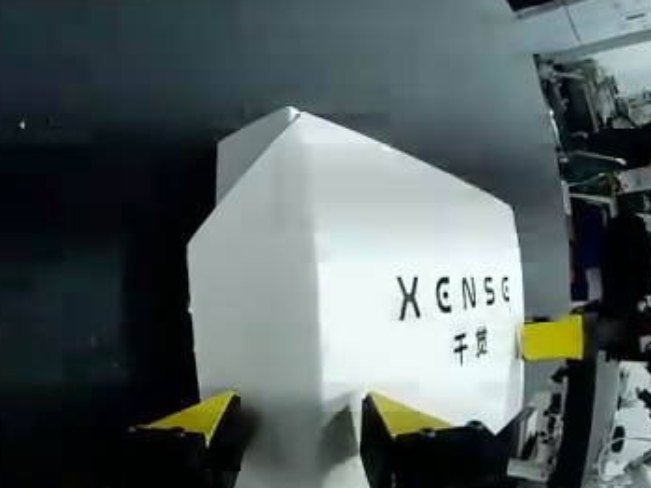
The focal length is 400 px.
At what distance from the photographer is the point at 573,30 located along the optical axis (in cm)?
316.1

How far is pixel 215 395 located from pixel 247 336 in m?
0.024

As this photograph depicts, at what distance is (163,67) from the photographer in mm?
126

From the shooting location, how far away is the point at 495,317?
7.92 inches

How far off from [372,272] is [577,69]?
5.060m

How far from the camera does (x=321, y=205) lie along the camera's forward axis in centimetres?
11.1

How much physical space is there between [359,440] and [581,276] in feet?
14.861

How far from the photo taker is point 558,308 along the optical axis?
50.8cm

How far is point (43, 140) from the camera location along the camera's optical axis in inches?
3.74

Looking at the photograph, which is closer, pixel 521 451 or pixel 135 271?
pixel 135 271

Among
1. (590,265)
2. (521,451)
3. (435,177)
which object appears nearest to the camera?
(435,177)

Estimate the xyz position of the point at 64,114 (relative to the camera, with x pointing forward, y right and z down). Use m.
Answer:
(0.100, -0.082, -0.042)

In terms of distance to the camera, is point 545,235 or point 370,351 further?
point 545,235

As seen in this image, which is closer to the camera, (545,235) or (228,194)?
(228,194)

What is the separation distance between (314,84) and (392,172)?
7.3 centimetres

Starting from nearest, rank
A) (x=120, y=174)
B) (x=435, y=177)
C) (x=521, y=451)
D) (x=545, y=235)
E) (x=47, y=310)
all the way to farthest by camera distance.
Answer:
(x=47, y=310) < (x=120, y=174) < (x=435, y=177) < (x=545, y=235) < (x=521, y=451)

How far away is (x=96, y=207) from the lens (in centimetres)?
10.6

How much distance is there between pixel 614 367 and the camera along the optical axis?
1.456 meters

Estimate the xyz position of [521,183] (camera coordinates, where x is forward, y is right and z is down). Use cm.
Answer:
(41.0, 22.5, -7.0)

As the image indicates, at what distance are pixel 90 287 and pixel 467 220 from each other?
163 millimetres

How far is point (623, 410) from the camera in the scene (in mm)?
3035

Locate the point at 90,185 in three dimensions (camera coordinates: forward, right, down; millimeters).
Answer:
(106, -72, -19)
